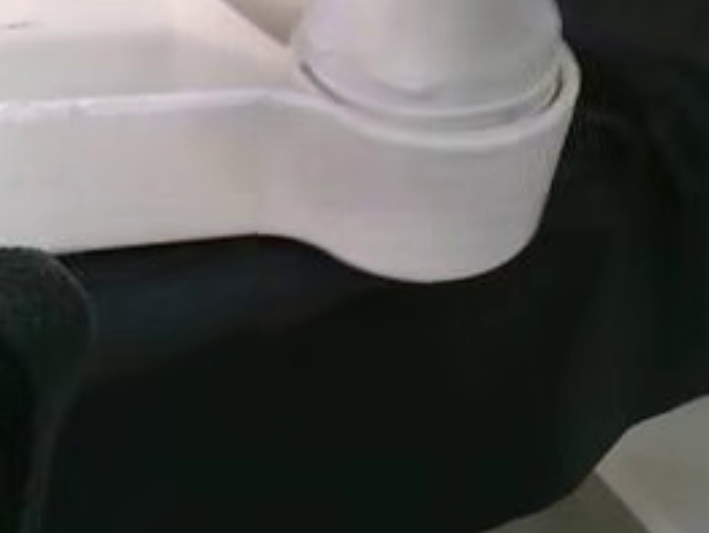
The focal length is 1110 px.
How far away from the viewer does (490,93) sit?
0.717ft

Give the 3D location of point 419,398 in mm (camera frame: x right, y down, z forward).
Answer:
(16, 33, 283)

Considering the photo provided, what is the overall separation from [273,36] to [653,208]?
114 mm

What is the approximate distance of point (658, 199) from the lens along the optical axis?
284 millimetres

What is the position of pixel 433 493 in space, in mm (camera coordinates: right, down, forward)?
(21, 61, 307)

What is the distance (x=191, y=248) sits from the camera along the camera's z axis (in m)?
0.243

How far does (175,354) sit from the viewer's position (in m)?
0.242

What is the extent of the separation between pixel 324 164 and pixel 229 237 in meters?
0.031

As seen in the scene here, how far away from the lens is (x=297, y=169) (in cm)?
23.1

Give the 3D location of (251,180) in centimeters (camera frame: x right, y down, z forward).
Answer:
(-2.2, -1.8, 23.4)

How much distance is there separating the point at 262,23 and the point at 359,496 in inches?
5.15

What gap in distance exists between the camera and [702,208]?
291mm

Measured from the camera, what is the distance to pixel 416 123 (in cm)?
22.0

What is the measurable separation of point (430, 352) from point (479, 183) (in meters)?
0.060

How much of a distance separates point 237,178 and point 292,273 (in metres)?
0.027

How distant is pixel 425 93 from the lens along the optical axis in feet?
0.710

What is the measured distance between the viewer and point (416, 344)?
27.2 centimetres

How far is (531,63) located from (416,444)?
0.114 metres
